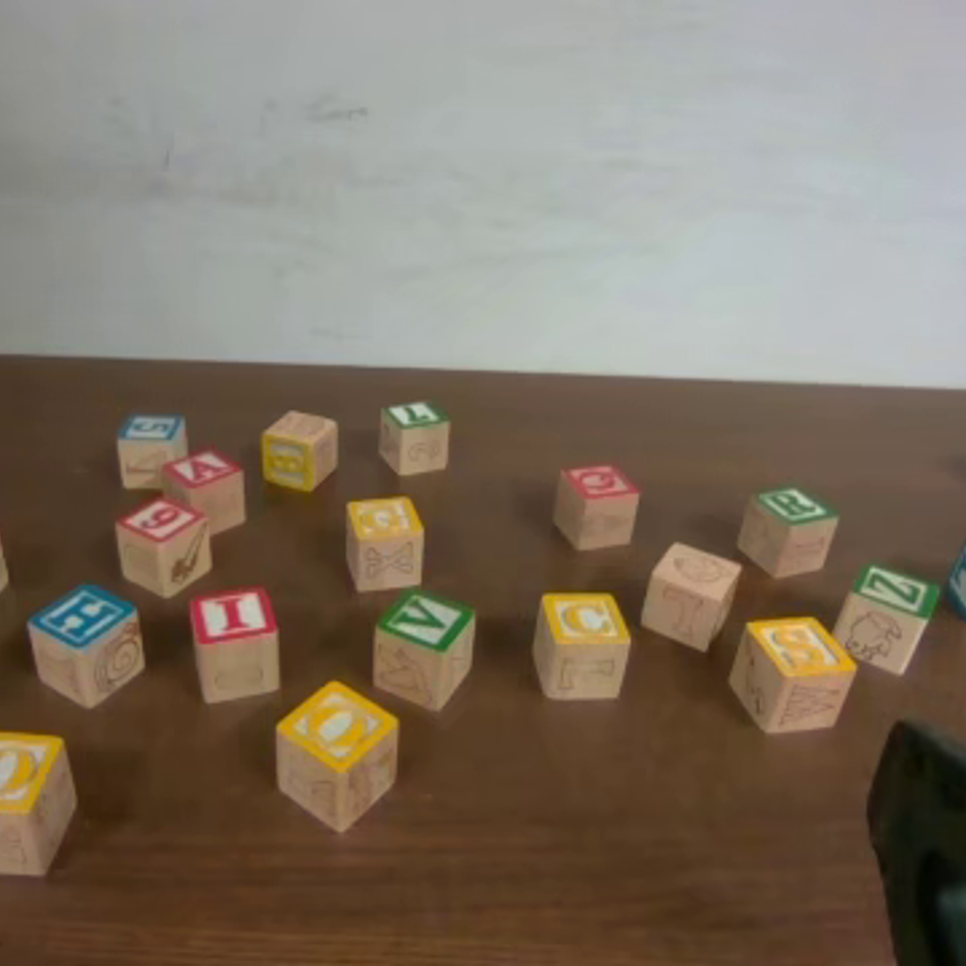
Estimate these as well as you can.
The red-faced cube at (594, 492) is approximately 0.040 metres in width.
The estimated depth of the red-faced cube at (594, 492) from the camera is 0.435 metres.
